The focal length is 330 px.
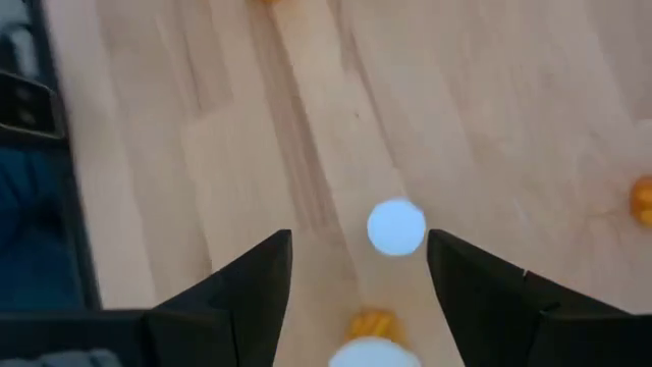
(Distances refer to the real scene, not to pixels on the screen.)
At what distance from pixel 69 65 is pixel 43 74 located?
0.079ft

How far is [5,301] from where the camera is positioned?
24.9 centimetres

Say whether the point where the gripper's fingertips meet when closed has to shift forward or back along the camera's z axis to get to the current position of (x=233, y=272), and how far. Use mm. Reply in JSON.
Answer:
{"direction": "back", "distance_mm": 36}

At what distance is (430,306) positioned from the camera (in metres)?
0.201

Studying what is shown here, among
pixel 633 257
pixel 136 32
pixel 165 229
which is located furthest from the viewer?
pixel 136 32

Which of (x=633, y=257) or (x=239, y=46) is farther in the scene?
(x=239, y=46)

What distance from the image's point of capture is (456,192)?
0.673 ft

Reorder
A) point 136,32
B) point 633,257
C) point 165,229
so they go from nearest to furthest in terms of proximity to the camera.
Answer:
point 633,257 < point 165,229 < point 136,32

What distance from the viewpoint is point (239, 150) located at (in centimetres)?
23.1

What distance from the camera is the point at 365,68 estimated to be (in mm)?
223

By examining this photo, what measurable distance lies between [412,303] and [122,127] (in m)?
0.242

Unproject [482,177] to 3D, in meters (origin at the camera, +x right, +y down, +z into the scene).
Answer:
(0.096, -0.005, 0.203)

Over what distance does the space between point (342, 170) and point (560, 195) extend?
132mm

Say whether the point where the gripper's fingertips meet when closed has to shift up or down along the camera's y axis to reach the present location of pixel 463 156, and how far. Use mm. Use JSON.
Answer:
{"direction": "up", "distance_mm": 37}

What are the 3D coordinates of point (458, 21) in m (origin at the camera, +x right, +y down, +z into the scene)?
(0.087, -0.107, 0.215)

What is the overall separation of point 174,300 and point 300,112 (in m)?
0.180

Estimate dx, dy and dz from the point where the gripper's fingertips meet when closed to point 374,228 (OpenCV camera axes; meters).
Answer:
(0.011, 0.002, 0.043)

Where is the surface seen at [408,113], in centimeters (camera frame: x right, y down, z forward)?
(5.3, -4.7, 21.5)

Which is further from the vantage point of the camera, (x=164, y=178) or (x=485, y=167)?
(x=164, y=178)

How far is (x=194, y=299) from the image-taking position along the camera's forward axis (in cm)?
6.2

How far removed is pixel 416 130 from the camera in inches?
8.38

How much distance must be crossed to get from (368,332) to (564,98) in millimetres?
186

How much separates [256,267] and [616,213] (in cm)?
21.7

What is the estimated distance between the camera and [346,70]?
8.84 inches

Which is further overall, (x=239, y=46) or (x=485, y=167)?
(x=239, y=46)

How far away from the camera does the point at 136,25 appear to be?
25.6 cm

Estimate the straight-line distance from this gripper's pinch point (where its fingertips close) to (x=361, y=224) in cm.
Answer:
10.4
